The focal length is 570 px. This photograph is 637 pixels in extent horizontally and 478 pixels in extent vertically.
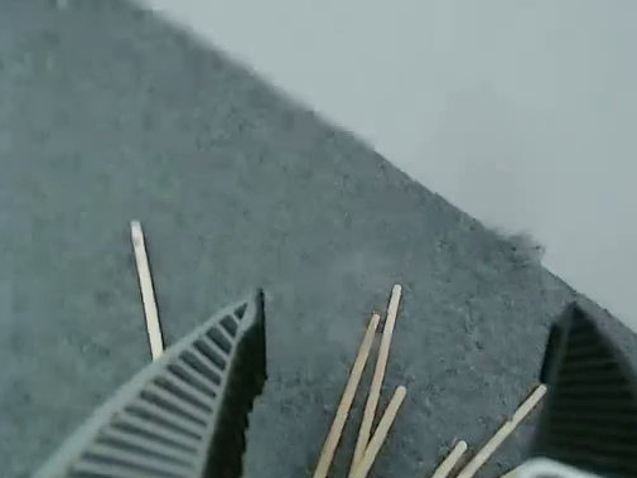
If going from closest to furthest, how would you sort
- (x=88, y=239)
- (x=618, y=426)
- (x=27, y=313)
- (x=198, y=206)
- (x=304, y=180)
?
1. (x=618, y=426)
2. (x=27, y=313)
3. (x=88, y=239)
4. (x=198, y=206)
5. (x=304, y=180)

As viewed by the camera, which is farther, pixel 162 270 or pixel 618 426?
pixel 162 270

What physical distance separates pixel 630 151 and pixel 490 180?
9.6 cm

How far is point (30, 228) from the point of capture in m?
0.317

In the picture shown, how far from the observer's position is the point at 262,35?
433mm

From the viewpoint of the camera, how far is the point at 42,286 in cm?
30.0

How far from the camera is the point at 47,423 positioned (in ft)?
0.866

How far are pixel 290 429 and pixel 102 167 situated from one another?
19.5 centimetres

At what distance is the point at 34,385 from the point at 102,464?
22.0 cm

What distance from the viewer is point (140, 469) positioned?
3.16 inches

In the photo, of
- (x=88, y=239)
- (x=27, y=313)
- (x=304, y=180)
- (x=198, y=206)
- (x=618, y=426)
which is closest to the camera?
(x=618, y=426)

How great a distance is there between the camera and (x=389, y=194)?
1.419 ft

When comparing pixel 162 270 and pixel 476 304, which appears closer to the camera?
pixel 162 270

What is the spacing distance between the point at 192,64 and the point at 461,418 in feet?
1.037

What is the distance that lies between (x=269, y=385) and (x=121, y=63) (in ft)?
0.833

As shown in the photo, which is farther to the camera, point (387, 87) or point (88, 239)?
point (387, 87)

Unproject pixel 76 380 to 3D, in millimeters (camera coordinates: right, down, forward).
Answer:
(-117, 68, 280)

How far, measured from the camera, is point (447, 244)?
42.5cm

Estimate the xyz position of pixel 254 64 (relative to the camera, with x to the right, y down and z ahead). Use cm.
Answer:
(-5.1, -13.9, 45.4)

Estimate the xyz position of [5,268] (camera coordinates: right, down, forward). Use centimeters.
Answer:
(-16.1, 1.5, 29.9)

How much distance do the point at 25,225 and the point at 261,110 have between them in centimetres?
18.8

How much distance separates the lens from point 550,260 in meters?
0.444

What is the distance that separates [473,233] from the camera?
442mm
